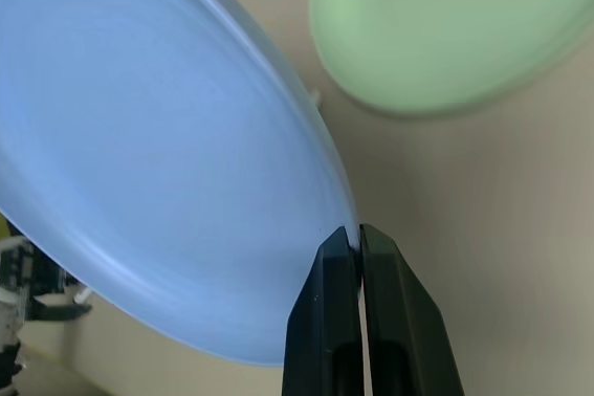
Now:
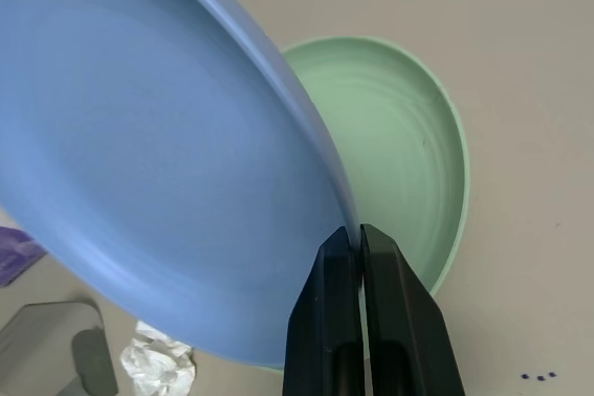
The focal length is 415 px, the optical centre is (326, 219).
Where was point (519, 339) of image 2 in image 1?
out of view
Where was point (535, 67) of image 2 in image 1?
out of view
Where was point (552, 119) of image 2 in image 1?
out of view
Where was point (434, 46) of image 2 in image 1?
out of view
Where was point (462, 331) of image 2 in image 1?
out of view
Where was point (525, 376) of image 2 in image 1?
out of view
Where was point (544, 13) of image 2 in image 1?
out of view
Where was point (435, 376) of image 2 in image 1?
on the gripper
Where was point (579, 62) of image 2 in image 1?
out of view
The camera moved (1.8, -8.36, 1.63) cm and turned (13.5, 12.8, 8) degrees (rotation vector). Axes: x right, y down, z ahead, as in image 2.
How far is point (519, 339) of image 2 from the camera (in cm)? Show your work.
In image 1: out of view, so can't triangulate
Estimated depth ≈ 18.0 cm
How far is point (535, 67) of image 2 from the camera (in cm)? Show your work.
In image 1: out of view, so can't triangulate
Estimated depth ≈ 20.2 cm
